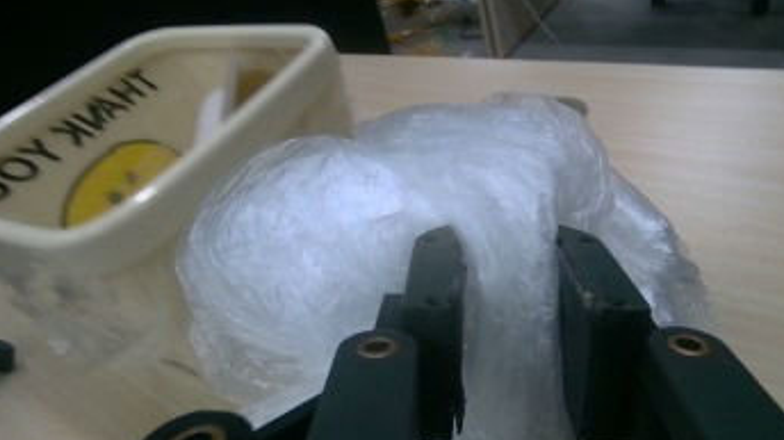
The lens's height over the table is 230 millimetres.
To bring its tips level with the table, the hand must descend 147 millimetres.
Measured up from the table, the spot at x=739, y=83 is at 0 millimetres.
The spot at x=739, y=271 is 0 millimetres above the table.
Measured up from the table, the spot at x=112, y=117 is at 125 millimetres.
